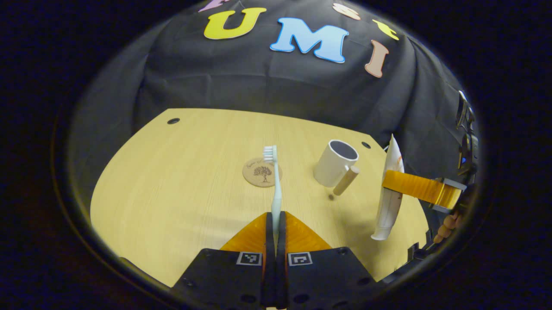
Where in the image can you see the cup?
335,162
